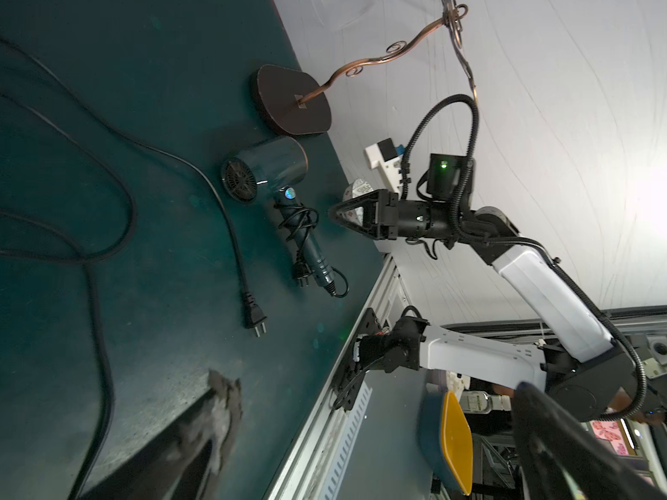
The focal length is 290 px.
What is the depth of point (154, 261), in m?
0.305
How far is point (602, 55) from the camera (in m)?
0.510
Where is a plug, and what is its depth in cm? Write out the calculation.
Pixel: (252, 313)
Edges: (254, 297), (255, 333)
Apparent size = sqrt((255 - 254)^2 + (333 - 297)^2) = 36 px
Real size ≈ 4.6 cm
Distance = focal length * real size / apparent size = 290 * 4.6 / 36 = 37.1 cm
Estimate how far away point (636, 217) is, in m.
0.600
